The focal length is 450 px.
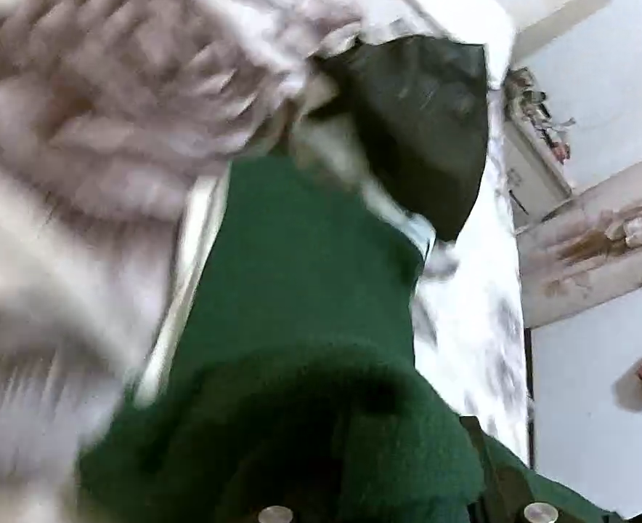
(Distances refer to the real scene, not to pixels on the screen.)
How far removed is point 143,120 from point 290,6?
1.422ft

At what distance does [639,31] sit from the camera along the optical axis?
1.40 m

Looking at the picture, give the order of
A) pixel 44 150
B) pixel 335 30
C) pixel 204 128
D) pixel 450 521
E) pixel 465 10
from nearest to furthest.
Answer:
pixel 450 521, pixel 44 150, pixel 204 128, pixel 335 30, pixel 465 10

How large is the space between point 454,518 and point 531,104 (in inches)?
71.68

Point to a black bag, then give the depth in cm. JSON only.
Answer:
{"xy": [430, 125], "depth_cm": 49.5}

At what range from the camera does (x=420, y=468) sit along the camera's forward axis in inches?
3.11

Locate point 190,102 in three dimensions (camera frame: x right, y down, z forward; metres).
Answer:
(-0.146, -0.173, 0.449)

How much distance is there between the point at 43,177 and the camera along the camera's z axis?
0.31 metres

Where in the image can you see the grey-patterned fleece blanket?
[37,125]

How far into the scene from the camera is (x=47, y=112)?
0.33 metres

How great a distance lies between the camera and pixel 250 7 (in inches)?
24.00

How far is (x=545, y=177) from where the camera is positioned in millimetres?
1665

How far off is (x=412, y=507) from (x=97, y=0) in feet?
1.83

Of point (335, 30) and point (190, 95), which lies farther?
point (335, 30)

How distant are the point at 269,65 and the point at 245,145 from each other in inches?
6.93

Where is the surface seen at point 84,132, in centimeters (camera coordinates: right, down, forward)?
(-21.5, -11.8, 34.9)

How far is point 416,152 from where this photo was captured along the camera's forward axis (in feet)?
1.58

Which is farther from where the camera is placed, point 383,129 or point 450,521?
point 383,129

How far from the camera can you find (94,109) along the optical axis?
0.36m

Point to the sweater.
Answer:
(298, 343)
